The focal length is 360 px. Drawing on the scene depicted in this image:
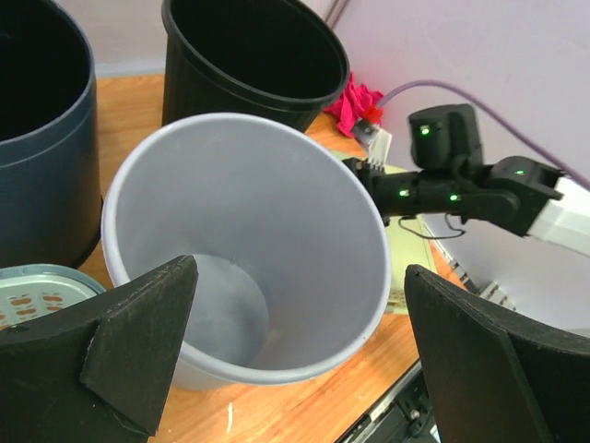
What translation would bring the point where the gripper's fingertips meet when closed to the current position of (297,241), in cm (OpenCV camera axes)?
(-0.3, 0.2, 30.1)

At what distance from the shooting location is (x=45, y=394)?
0.064 metres

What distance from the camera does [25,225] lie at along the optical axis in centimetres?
32.7

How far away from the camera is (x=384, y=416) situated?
21.61 inches

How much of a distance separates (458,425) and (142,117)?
66.7 centimetres

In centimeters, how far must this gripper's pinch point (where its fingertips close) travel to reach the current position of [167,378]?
6.3

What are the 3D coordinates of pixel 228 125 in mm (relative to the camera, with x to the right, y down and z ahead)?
(-70, -95, 348)

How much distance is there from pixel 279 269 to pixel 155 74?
475 mm

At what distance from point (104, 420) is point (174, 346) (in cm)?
4.4

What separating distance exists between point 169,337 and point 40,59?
407mm

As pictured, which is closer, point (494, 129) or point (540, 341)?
point (540, 341)

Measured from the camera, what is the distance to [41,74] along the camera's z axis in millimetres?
391

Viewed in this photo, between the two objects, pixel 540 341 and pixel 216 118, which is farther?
pixel 216 118

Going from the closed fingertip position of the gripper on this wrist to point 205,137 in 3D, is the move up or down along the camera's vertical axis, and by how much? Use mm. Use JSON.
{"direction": "up", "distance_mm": 102}

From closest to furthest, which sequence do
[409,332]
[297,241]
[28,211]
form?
[28,211], [297,241], [409,332]

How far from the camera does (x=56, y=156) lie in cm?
29.4

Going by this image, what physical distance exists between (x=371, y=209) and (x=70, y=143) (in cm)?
27.9

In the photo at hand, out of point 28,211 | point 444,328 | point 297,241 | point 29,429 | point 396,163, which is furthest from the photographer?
point 396,163

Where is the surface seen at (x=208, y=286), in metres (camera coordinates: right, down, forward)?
(-0.135, 0.091, 0.528)

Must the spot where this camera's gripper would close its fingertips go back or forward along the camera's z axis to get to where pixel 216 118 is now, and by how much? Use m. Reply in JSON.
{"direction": "forward", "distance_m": 0.185}

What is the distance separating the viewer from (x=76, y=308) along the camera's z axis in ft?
0.295

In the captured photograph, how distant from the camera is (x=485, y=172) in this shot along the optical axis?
0.407 metres

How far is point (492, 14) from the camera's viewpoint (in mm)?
646

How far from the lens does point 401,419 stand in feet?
1.830

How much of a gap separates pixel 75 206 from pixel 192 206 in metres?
0.121

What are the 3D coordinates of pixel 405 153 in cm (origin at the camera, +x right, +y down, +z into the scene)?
(25.4, -17.3, 87.3)

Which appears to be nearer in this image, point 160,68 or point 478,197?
point 478,197
